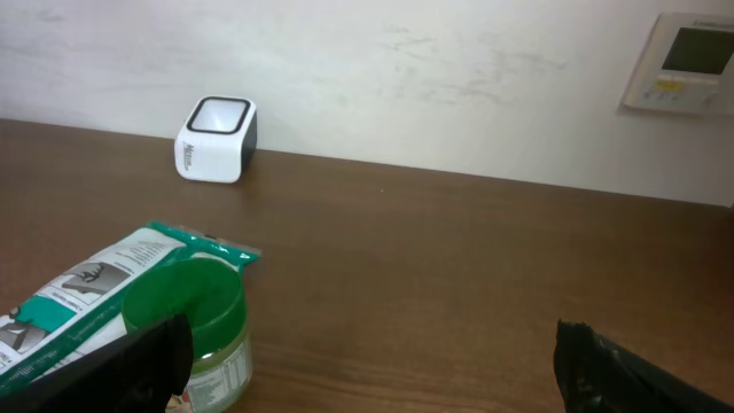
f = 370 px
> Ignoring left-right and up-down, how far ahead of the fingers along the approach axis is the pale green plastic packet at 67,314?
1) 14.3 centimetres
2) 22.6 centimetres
1)
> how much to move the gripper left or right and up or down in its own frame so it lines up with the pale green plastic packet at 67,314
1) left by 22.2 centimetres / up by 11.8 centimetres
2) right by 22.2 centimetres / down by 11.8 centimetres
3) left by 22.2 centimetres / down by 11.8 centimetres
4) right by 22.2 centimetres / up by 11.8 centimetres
3)
